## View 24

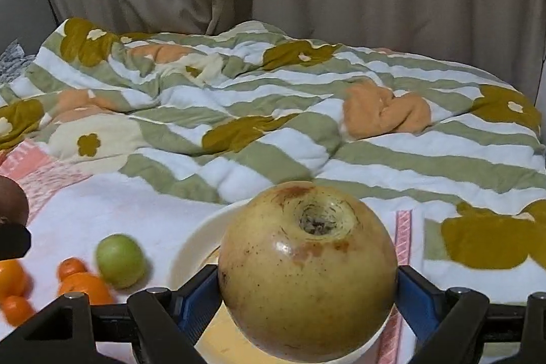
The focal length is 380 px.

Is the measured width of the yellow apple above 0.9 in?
yep
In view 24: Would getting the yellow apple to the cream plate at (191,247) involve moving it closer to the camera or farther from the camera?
farther
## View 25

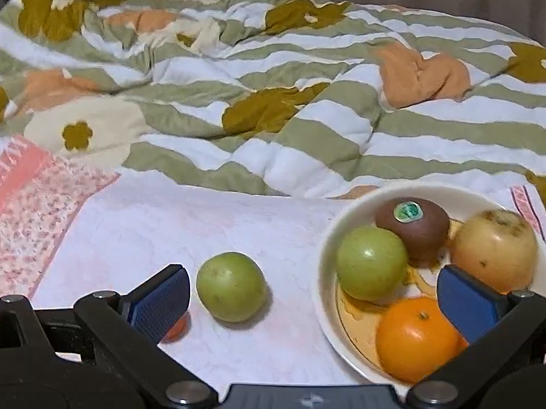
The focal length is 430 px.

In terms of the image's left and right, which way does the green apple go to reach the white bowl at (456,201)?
right
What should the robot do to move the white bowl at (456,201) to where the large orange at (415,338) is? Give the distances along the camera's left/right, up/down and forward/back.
2.6 in left, 3.2 in down, 4.6 in back
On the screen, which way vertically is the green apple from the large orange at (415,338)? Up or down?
up
